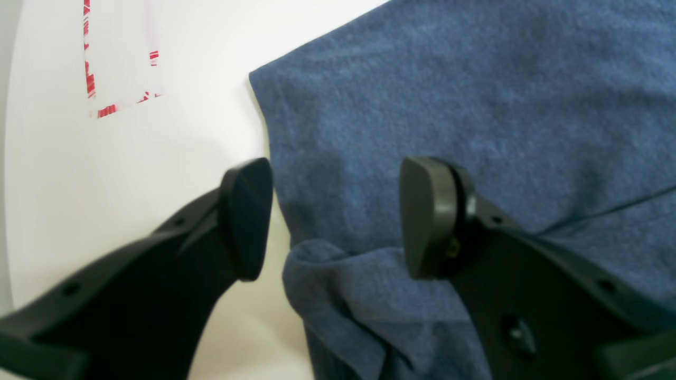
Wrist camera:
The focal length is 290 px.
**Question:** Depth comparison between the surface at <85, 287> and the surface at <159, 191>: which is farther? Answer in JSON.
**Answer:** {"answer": "surface at <159, 191>"}

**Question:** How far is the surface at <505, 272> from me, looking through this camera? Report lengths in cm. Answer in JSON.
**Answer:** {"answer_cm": 7.0}

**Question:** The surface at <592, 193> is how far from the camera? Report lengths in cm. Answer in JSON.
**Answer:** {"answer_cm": 15.9}

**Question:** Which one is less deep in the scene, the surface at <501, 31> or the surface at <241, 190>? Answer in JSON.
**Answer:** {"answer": "surface at <241, 190>"}

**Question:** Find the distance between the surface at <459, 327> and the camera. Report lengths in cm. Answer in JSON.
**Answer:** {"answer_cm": 16.1}

